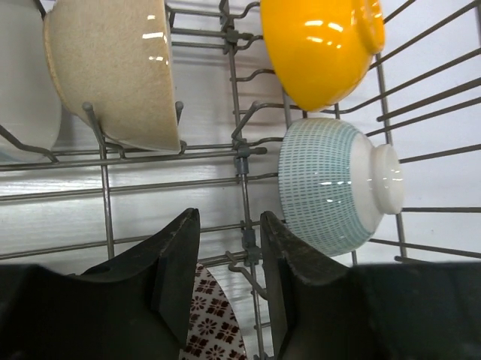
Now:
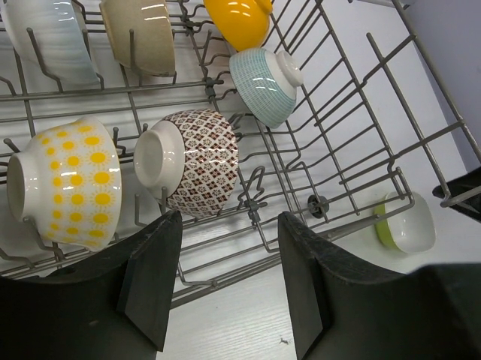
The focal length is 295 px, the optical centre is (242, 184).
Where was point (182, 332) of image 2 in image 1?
out of view
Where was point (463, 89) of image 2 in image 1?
out of view
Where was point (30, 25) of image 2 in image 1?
out of view
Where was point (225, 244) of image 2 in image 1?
hidden
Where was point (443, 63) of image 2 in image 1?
out of view
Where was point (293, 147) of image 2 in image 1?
hidden
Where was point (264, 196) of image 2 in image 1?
hidden
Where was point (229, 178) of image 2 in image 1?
hidden
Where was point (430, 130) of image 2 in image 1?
out of view
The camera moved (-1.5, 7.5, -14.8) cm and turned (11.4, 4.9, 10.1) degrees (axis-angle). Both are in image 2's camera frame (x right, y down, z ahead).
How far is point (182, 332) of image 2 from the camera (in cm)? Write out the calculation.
Same point in image 1: out of view, so can't triangulate
Depth by eye ≈ 33.4 cm
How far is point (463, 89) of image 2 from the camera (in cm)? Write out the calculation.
Same point in image 1: out of view, so can't triangulate
Depth by eye ≈ 67.4 cm
